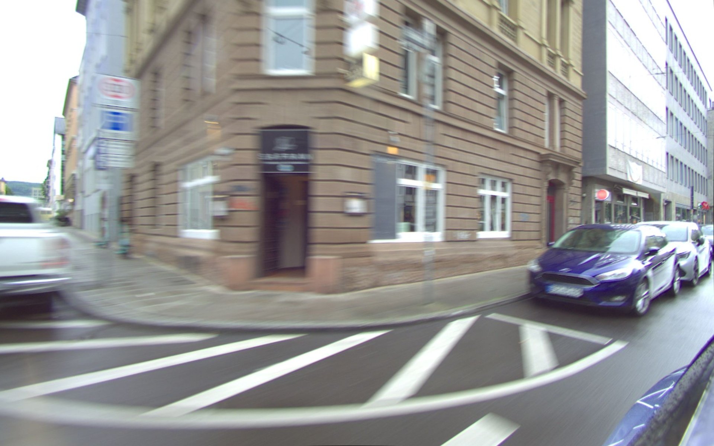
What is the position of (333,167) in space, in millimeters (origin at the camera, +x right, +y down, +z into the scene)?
(-360, -939, 7024)

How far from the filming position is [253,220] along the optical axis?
7143 mm

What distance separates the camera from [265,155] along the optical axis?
712 centimetres

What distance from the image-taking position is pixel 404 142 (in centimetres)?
820

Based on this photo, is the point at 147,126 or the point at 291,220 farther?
the point at 147,126

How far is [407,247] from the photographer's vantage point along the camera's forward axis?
8.15 metres

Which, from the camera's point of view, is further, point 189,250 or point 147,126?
point 147,126

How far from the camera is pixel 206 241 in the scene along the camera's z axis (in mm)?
8178

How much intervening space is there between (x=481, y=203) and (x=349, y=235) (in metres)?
4.81

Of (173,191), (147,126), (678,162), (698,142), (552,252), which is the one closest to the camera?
(552,252)

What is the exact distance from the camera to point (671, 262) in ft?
23.1

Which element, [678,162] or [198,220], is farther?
[678,162]

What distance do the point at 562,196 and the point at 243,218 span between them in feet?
40.8

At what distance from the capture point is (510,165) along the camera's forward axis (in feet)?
37.1

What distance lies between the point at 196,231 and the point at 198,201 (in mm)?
720

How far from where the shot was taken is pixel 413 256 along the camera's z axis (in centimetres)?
822

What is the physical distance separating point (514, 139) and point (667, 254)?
5.55m

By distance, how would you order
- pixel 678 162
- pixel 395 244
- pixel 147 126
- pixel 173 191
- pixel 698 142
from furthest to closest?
pixel 698 142, pixel 678 162, pixel 147 126, pixel 173 191, pixel 395 244

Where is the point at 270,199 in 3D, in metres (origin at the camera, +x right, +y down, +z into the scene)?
(-1.68, -0.38, 7.62)

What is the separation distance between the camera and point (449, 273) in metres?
9.13

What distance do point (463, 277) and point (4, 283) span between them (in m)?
8.30

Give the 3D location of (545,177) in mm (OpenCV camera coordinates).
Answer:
(6700, -1392, 12789)

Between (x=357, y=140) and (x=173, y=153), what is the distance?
18.9ft
